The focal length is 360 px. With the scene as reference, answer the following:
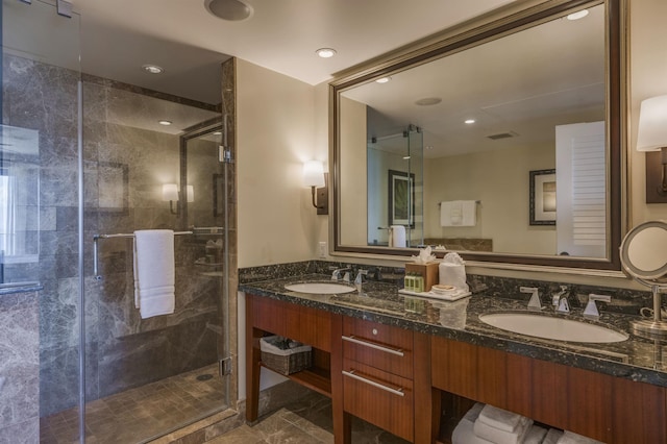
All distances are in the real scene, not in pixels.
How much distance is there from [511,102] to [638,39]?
1.66ft

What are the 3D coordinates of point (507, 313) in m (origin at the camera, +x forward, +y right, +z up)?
(1.55, 0.74, -0.39)

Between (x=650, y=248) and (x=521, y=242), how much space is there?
20.5 inches

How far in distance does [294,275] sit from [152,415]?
125 cm

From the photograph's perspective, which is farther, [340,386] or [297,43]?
[297,43]

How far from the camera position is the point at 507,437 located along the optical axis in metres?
1.30

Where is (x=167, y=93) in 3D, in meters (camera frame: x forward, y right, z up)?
(2.89, -1.33, 1.03)

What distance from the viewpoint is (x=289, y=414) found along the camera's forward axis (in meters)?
2.38

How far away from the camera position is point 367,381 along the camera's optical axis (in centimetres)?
162

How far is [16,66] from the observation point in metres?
1.85

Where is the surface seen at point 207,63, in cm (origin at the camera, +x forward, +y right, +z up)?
(238, -83, 105)

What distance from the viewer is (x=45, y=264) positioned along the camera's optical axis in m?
2.08

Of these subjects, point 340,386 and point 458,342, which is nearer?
point 458,342

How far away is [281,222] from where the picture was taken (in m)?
2.55

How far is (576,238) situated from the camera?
161cm

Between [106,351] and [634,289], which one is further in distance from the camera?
[106,351]

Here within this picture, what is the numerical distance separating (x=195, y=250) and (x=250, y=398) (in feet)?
3.70

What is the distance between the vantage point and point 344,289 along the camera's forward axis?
225 cm

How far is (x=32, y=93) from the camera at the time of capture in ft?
6.32

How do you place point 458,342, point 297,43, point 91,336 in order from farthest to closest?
point 91,336
point 297,43
point 458,342

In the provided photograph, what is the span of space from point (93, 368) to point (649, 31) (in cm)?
356

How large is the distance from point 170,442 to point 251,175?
1.61 metres

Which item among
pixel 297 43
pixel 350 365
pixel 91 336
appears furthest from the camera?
pixel 91 336
